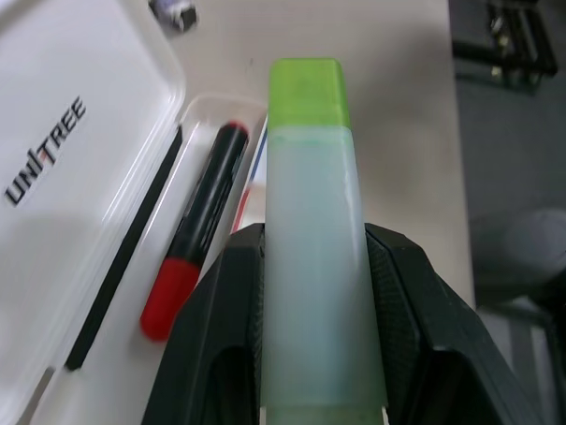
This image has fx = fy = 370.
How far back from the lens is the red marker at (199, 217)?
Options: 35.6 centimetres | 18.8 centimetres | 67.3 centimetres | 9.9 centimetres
18.8 centimetres
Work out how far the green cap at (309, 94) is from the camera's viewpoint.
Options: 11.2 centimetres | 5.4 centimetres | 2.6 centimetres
11.2 centimetres
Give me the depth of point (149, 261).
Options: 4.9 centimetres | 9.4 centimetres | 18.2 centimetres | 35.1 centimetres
18.2 centimetres
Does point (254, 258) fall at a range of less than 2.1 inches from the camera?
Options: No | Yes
No
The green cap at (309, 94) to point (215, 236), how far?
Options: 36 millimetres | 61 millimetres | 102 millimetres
102 millimetres
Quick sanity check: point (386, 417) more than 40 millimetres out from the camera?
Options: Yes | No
Yes
